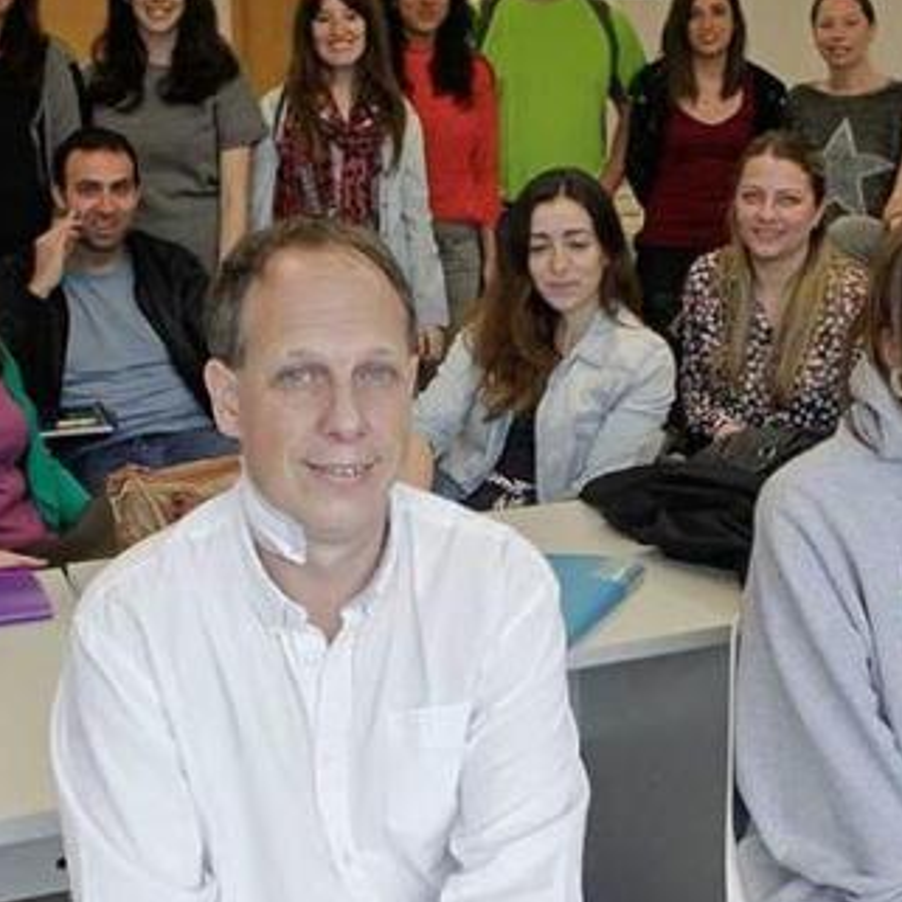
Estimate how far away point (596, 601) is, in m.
2.197
